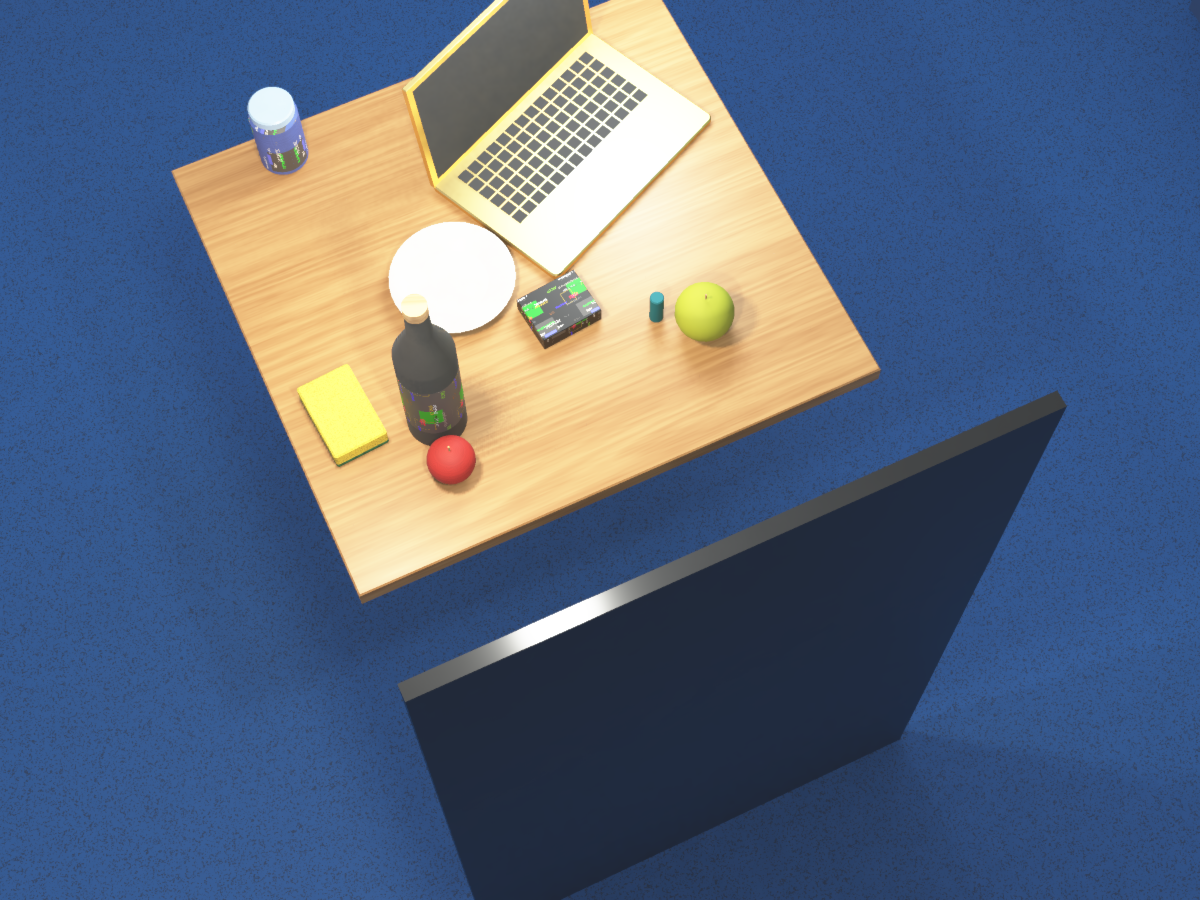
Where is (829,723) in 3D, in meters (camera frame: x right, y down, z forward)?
(0.334, 0.398, 2.778)

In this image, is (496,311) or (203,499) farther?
(203,499)

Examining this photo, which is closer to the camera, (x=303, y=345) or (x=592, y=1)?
(x=303, y=345)

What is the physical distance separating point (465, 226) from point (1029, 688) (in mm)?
1299

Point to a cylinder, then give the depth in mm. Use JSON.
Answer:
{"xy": [656, 307], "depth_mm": 2422}

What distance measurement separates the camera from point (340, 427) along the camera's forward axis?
2.37 metres

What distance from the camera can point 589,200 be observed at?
8.278 feet

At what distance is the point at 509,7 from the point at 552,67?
0.18 meters

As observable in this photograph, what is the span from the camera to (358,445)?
2362 millimetres

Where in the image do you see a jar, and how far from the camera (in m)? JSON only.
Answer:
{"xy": [277, 130], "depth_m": 2.463}

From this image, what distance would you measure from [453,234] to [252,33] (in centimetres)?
140.0

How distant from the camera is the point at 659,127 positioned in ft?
8.43

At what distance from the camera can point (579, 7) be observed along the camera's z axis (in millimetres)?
2569

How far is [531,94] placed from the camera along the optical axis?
259.2cm

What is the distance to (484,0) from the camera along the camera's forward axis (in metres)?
3.73

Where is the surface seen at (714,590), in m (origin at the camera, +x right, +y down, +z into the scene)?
(0.118, 0.145, 1.972)

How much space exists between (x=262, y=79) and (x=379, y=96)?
1.14 meters

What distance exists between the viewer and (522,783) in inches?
90.54
